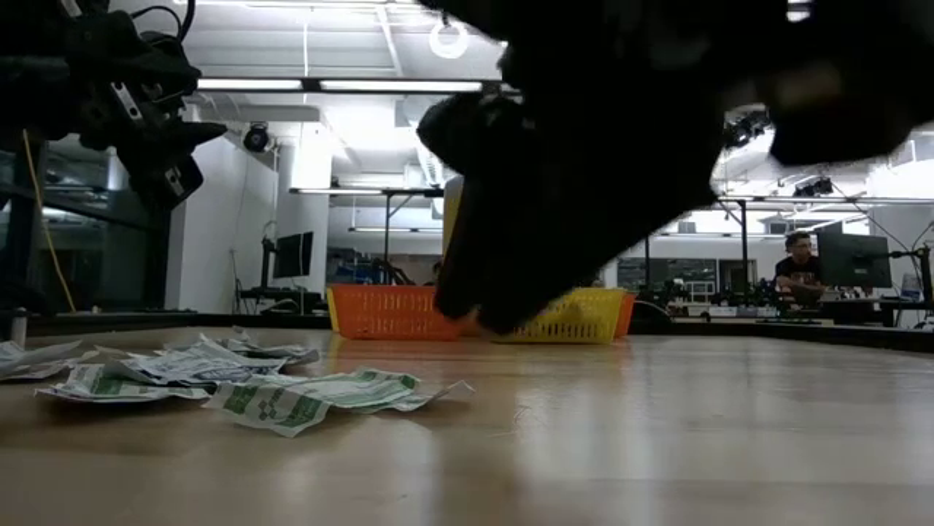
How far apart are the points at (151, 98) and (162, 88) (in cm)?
1.3
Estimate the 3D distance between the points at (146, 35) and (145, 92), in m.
0.04
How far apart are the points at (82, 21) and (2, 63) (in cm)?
10.4
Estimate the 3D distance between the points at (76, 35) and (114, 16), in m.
0.03
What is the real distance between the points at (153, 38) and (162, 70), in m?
0.10
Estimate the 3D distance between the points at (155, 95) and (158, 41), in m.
0.04
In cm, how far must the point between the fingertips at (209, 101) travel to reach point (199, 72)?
2.0
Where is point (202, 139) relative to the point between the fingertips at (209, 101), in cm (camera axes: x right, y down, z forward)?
-1.2, 2.3, 1.3
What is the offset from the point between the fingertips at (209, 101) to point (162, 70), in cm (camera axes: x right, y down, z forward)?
-1.9, -1.3, -2.2
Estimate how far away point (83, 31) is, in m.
0.31
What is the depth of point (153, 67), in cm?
31.1
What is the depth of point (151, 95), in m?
0.40
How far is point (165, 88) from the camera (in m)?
0.40
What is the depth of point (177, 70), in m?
0.31
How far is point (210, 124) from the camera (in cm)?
35.1
